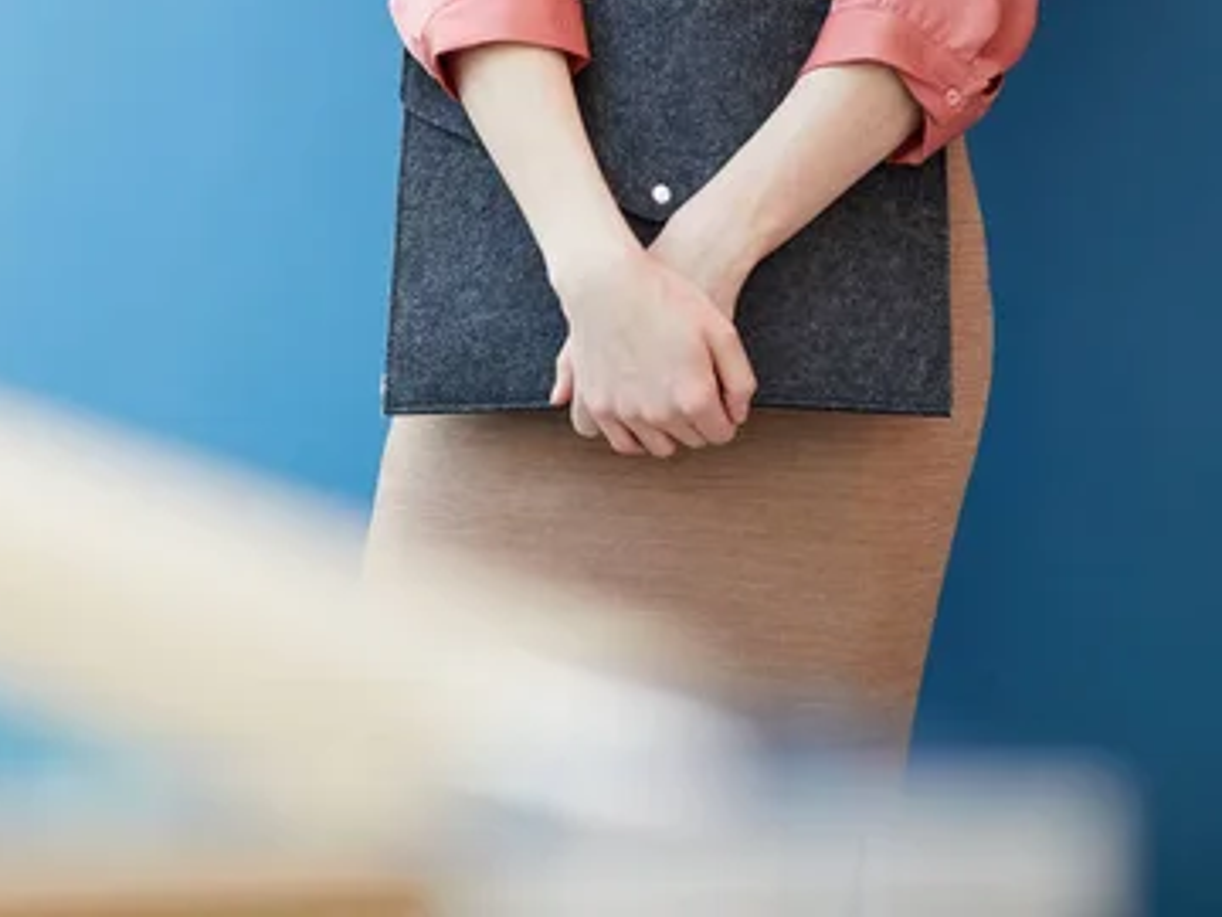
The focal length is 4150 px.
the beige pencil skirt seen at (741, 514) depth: 251 cm.
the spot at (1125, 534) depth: 284 cm.
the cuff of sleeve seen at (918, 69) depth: 245 cm.
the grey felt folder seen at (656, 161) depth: 250 cm.
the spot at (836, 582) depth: 250 cm.
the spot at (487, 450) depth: 256 cm.
